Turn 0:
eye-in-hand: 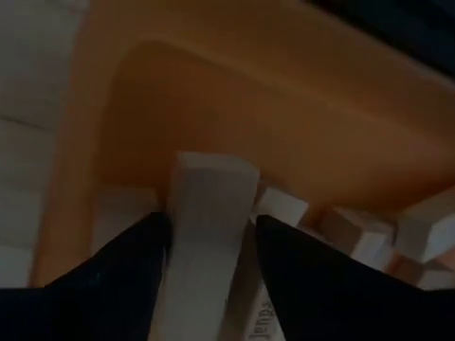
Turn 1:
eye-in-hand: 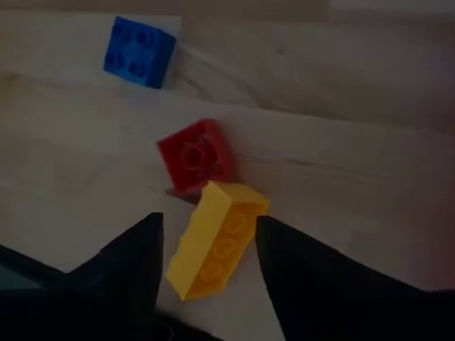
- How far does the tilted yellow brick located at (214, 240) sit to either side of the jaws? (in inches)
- Should be 0.2 inches right.
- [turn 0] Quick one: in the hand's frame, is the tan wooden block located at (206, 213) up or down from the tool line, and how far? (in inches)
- Moving 0.3 inches up aligns it.
